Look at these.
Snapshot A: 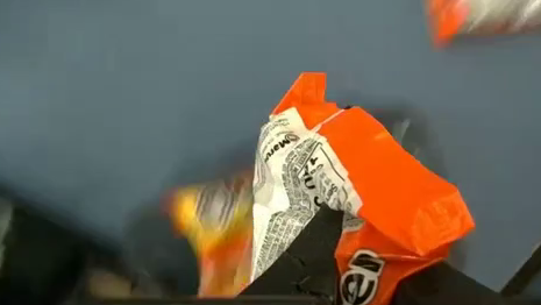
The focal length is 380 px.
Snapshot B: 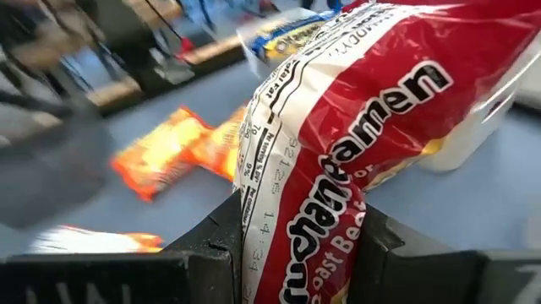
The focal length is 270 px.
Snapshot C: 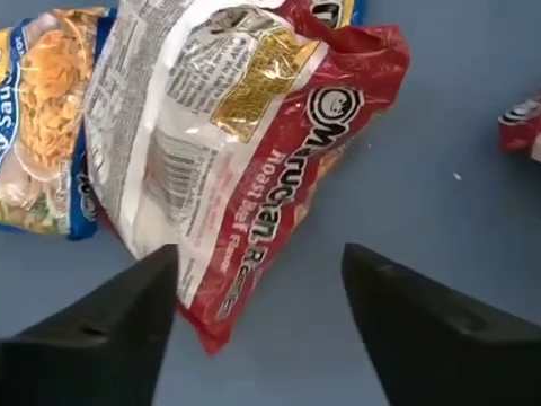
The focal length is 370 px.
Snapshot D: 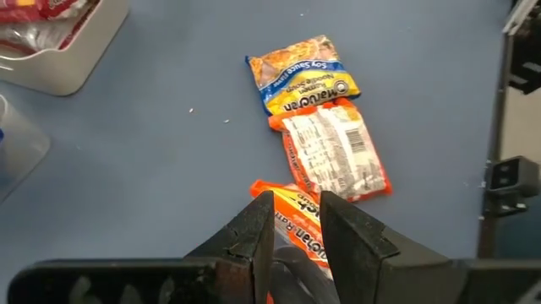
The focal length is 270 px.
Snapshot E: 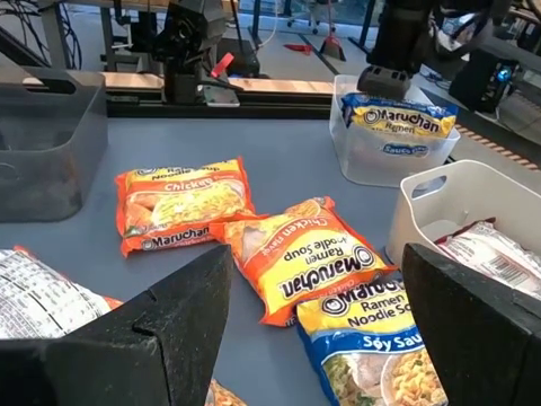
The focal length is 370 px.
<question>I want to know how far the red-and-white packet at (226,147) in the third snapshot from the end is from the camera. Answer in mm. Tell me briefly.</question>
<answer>120 mm, roughly.</answer>
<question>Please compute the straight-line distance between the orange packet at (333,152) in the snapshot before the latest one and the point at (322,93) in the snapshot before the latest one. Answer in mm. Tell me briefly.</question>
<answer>Somewhere around 88 mm.</answer>
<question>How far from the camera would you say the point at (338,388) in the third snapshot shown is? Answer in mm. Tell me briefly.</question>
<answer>Looks like 153 mm.</answer>
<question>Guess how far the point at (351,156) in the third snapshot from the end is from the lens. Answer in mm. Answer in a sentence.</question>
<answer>That's 160 mm.</answer>
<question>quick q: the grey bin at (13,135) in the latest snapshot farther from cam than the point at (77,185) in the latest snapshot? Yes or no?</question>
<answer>Yes</answer>
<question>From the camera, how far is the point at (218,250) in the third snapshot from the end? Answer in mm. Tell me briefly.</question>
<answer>Close to 133 mm.</answer>
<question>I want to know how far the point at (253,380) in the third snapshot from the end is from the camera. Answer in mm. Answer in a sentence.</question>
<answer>It's about 166 mm away.</answer>
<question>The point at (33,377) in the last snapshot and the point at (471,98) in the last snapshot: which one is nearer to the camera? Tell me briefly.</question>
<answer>Should be the point at (33,377) in the last snapshot.</answer>
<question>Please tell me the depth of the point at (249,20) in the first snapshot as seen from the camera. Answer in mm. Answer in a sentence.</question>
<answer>I'd estimate 273 mm.</answer>
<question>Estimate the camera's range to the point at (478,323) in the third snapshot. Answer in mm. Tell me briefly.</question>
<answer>66 mm from the camera.</answer>
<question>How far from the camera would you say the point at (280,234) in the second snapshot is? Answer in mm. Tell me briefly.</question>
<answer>Roughly 70 mm from the viewpoint.</answer>
